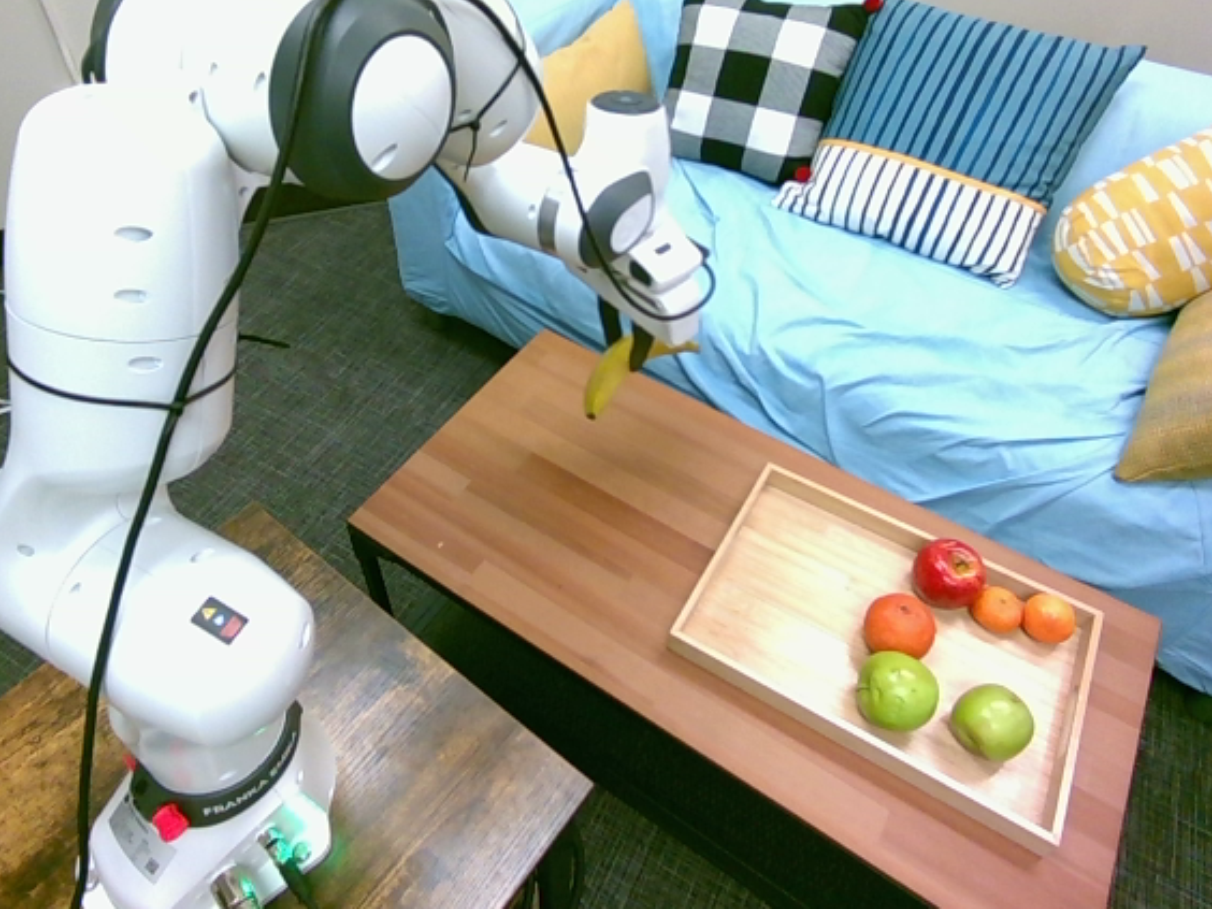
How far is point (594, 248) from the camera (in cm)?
79.8
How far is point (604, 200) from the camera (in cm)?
78.5
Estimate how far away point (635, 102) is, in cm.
82.2
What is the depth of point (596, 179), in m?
0.795
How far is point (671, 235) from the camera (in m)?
0.913
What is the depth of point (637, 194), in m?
0.802
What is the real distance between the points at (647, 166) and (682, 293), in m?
0.146
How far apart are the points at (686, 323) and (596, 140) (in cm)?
23.1
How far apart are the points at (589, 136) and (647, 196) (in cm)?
7.9
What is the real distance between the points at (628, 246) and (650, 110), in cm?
12.7
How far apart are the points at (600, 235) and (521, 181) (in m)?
0.096
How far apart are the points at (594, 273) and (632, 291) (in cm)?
7.1
